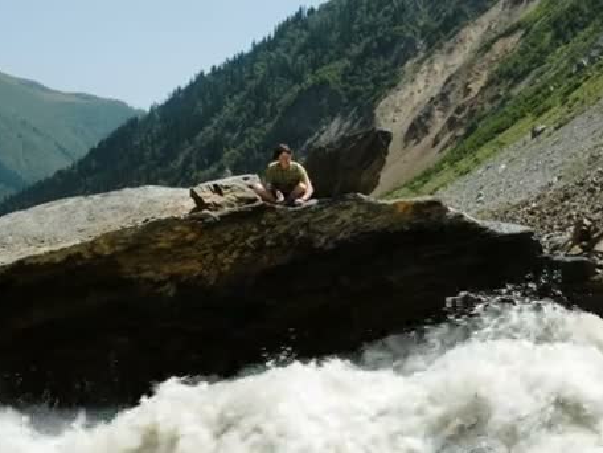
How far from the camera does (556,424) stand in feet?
38.9

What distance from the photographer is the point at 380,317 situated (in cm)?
1874

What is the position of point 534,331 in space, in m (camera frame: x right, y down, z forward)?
(4.28, 1.93, 16.49)

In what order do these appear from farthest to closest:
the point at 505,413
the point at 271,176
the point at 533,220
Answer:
1. the point at 533,220
2. the point at 271,176
3. the point at 505,413

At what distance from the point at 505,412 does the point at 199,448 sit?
4.94 metres

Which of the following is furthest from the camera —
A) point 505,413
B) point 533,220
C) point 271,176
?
point 533,220

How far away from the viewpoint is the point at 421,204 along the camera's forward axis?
1795 cm

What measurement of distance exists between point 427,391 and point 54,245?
892 centimetres

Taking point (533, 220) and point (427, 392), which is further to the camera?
point (533, 220)

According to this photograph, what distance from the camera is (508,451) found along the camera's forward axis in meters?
11.6

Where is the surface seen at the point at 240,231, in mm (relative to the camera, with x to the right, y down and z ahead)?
(-1223, 92, 18062)

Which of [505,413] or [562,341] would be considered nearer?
[505,413]

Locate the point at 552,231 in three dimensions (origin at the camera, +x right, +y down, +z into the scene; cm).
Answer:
(788, 15, 2826)

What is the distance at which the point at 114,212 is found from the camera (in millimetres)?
20954

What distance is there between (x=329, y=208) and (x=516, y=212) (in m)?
18.8

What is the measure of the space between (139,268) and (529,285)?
26.2ft

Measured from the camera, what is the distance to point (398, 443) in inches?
508

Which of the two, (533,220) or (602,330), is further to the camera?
(533,220)

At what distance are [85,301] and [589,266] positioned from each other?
10489mm

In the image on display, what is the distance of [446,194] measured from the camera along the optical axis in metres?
59.9

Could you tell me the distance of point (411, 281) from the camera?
18689 mm

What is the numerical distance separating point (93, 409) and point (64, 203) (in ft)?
20.1

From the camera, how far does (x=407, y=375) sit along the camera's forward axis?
1572 cm
